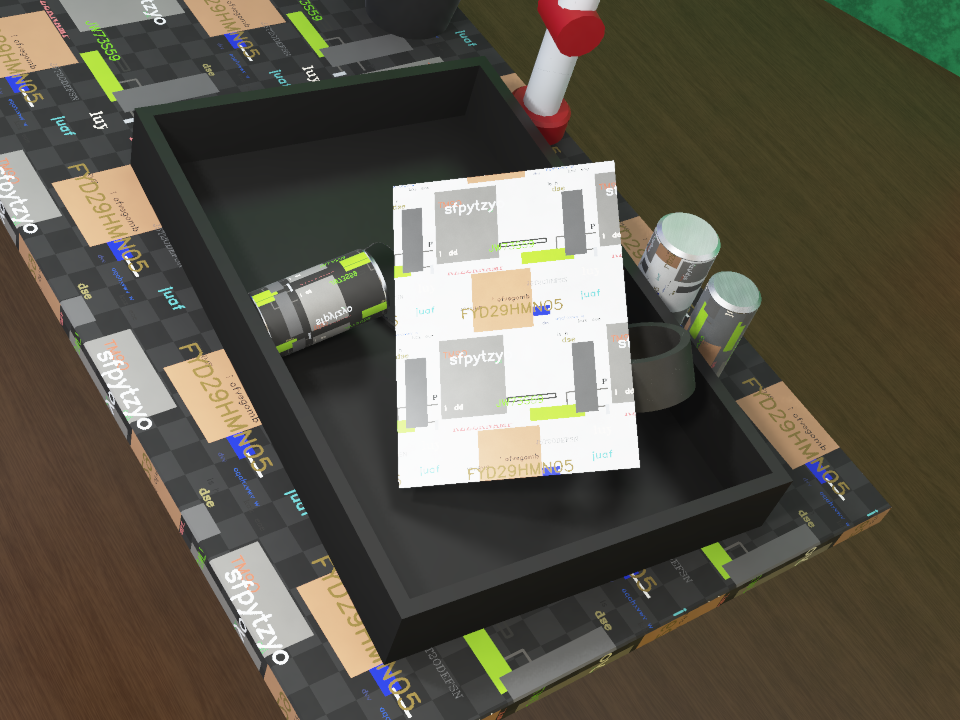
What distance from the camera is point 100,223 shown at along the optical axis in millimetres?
1385

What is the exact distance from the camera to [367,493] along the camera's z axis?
125.4 centimetres

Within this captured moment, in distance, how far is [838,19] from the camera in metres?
3.687

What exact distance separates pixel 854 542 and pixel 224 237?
1559mm

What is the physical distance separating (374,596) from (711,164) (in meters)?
2.216

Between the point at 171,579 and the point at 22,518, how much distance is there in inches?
9.86

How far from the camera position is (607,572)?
1.237 metres

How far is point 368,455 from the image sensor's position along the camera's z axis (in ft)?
4.200

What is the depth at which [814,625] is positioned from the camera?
7.995ft

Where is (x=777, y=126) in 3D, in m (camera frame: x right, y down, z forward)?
(0.694, -0.545, 3.327)

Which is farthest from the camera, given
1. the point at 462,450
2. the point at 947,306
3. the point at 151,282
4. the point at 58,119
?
the point at 947,306

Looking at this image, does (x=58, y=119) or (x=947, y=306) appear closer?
(x=58, y=119)

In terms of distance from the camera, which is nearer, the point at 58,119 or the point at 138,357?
the point at 138,357

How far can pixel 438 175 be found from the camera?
1541 mm

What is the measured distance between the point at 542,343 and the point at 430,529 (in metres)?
0.192

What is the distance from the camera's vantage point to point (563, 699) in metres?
2.231

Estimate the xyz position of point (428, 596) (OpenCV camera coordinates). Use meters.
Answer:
(-0.040, 0.185, 1.117)

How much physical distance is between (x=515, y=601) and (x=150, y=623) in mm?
1114

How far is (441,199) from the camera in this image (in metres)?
1.338

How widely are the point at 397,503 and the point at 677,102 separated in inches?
87.69

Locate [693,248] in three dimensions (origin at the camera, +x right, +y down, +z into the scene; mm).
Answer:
(207, -108, 1382)

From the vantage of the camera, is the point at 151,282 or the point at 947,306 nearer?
the point at 151,282

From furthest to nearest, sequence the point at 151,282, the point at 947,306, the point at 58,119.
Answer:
the point at 947,306 → the point at 58,119 → the point at 151,282
